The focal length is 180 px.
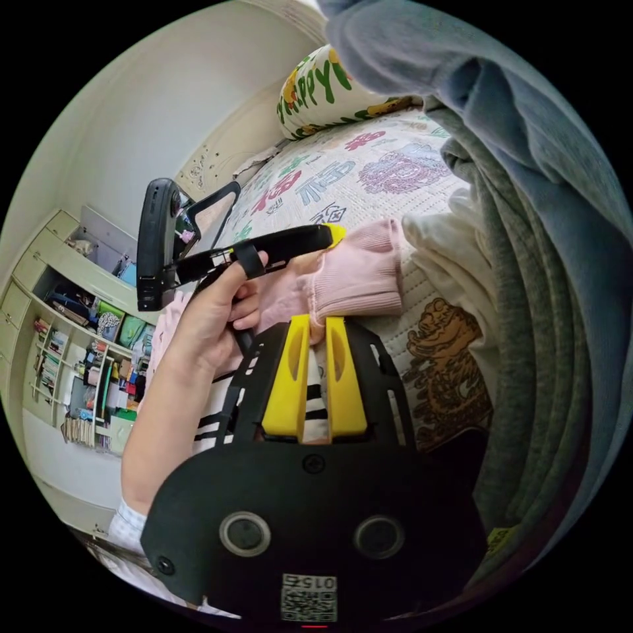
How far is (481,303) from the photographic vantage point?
8.8 centimetres

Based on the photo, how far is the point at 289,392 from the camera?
0.07 meters

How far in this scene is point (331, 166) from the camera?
0.37 meters

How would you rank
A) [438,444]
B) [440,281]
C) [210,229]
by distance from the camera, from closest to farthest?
[438,444] < [440,281] < [210,229]

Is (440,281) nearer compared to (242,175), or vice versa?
(440,281)

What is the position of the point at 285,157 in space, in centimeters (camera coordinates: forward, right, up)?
(82.2, -18.5, 94.3)

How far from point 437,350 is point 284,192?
54.5cm

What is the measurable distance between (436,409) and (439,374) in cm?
2.5

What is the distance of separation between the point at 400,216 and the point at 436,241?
105mm

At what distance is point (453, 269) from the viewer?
10.5 cm

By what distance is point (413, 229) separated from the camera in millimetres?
114

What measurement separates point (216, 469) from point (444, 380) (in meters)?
0.14

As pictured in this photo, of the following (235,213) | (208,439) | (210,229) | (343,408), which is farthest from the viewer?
(210,229)

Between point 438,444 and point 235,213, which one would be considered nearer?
point 438,444

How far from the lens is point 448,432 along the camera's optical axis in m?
0.10

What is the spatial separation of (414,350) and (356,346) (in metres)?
0.07

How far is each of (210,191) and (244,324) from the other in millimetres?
2165

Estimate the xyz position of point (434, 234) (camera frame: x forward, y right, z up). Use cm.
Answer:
(10.3, 7.9, 5.8)

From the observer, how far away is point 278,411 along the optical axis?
0.06m

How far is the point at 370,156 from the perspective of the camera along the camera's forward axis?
28.9 cm

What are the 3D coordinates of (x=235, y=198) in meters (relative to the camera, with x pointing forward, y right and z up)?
(1.128, -0.610, 0.906)

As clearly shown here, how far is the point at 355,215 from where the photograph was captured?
0.755 ft

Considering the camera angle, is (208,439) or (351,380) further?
(208,439)
